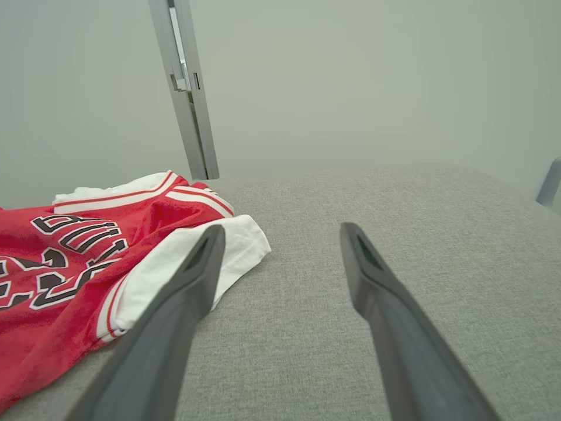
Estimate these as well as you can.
Q: Which is closer to the camera if you compare the jersey at x=14, y=274 and point x=288, y=179?
A: point x=288, y=179 B: the jersey at x=14, y=274
A: B
Q: between the white sleeve at x=159, y=266 and point x=329, y=155 which is further from camera
A: the white sleeve at x=159, y=266 B: point x=329, y=155
A: B
Q: need distance point x=231, y=341 to the jersey at x=14, y=274
A: 42.9 cm B: 21.7 cm
A: B
